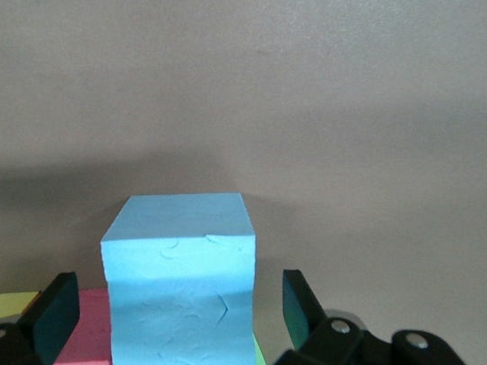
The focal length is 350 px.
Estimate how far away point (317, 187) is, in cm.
19.0
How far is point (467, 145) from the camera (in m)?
0.184
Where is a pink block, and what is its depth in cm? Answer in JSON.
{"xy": [87, 347], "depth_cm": 15.7}
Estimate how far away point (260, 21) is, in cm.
17.4
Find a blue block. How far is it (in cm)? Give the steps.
Location: (178, 252)
Edges: (107, 279), (253, 278)
Size in pixels = sqrt((253 - 107)^2 + (279 - 278)^2) = 146 px
Real size ≈ 5.5 cm
Distance from the camera = focal length * real size / size in pixels = 350 * 5.5 / 146 = 13.2 cm
